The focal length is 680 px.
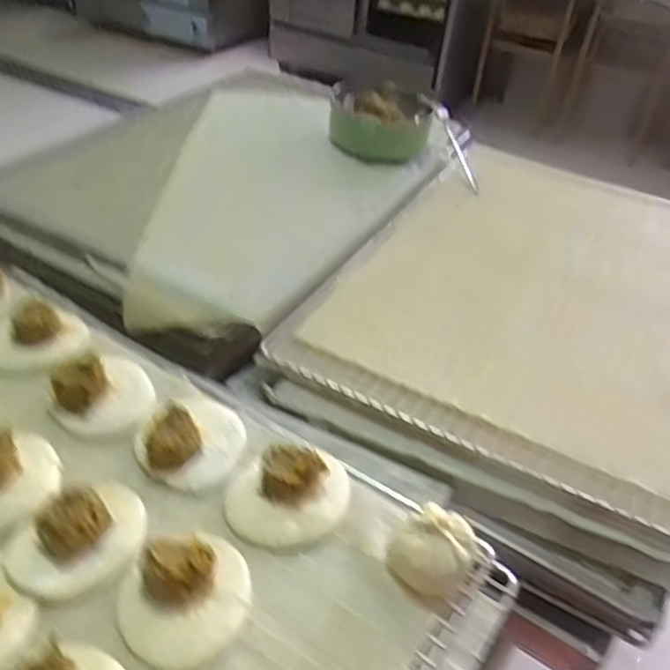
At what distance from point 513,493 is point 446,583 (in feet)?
0.440

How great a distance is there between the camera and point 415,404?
1.980ft

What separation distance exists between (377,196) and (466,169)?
0.167 metres

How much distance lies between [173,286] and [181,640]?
356 mm

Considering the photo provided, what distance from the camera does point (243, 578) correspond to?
1.470 feet

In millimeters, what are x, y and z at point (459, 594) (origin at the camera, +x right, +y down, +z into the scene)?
(84, 175, 459)

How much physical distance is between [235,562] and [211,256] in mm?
365

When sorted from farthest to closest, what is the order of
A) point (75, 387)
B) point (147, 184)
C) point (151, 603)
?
point (147, 184) > point (75, 387) > point (151, 603)

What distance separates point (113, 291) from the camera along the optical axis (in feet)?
2.266

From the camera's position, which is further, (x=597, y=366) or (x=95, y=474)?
(x=597, y=366)

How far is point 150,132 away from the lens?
0.929 m

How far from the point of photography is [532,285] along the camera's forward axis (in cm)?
75.4

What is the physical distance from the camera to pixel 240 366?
65.4 cm

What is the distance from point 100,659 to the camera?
401 millimetres

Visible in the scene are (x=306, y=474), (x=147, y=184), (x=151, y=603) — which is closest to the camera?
(x=151, y=603)

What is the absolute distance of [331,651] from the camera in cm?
42.3

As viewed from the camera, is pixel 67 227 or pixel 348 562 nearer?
pixel 348 562

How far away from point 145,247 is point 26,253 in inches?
5.46

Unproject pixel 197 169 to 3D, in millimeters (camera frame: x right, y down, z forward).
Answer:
(-175, -211, 870)

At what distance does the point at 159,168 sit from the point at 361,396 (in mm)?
439

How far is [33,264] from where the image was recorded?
744mm

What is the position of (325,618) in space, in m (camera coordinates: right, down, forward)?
(-0.006, 0.183, 0.440)
